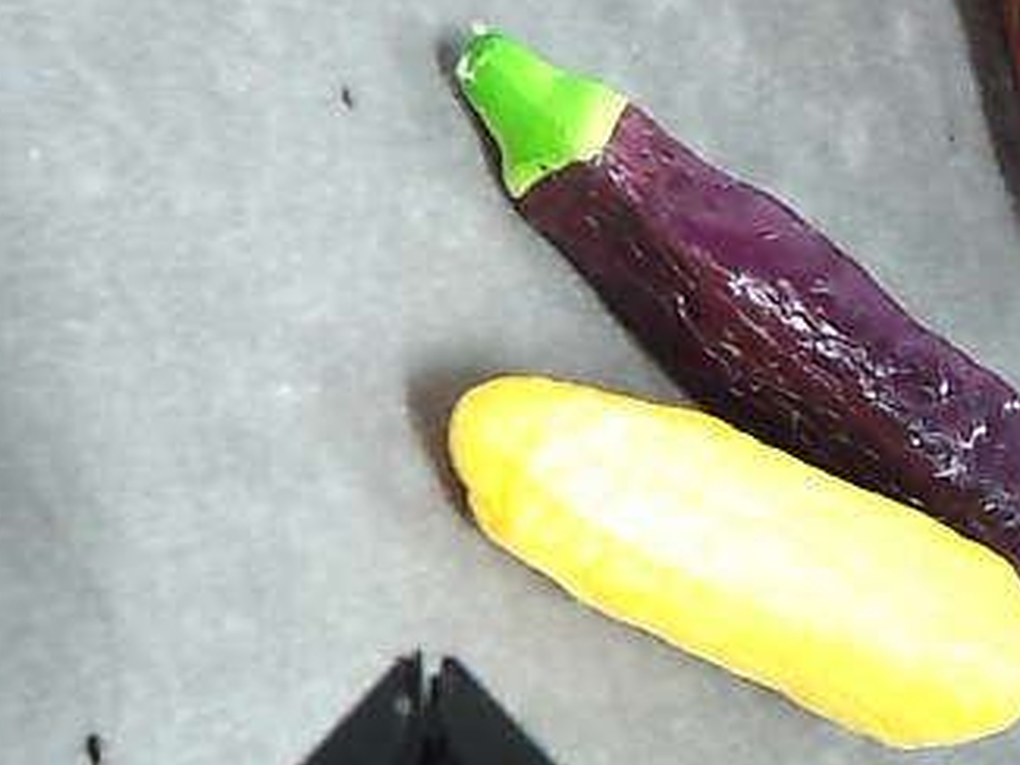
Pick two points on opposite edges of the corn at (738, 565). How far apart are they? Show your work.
True size ~ 3.8 cm
Edges: (698, 652), (790, 457)
Size in the image = sqrt((790 - 698)**2 + (652 - 457)**2) = 216 px
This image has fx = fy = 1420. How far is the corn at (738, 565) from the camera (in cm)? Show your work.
Depth = focal length * true size / size in the image = 1420 * 3.8 / 216 = 25.0 cm
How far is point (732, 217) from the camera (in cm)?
26.5
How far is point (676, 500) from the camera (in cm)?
23.7
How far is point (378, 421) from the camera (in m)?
0.243
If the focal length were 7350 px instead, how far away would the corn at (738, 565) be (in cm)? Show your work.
Depth = focal length * true size / size in the image = 7350 * 3.8 / 216 = 129.3 cm
